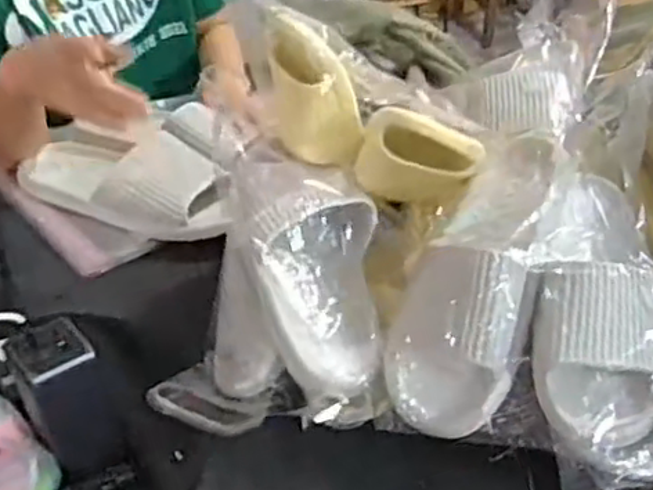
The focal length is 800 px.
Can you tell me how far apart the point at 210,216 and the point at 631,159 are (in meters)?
0.444

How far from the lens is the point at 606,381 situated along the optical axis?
558 mm

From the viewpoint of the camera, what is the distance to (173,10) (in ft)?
3.958

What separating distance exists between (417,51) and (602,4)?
743 millimetres

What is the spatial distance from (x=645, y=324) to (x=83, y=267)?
57.6 centimetres

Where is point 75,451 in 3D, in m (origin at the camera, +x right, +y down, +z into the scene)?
(-0.188, 0.160, 0.637)

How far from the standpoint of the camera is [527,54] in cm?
91.2

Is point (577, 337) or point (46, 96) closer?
point (577, 337)

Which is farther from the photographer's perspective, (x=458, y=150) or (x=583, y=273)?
(x=458, y=150)

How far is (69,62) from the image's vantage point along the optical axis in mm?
781

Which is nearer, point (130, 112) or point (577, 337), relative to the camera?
point (577, 337)

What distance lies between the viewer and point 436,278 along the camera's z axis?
60.3 centimetres

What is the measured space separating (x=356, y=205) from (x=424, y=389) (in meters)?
0.185

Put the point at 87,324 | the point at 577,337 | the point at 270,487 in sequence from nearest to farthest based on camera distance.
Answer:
the point at 577,337, the point at 270,487, the point at 87,324

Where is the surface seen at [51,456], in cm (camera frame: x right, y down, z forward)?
(-20.4, 16.1, 63.3)

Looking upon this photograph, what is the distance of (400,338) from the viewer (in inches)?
24.39

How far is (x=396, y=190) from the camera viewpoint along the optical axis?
750mm

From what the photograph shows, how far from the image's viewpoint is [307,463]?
2.066 feet

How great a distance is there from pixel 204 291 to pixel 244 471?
206mm

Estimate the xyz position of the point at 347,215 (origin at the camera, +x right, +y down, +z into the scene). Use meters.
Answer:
(0.021, -0.025, 0.704)

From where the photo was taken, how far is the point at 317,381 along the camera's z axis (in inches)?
25.27

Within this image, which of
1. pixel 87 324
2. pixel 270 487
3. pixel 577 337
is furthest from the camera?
pixel 87 324

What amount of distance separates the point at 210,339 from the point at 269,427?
0.122 meters
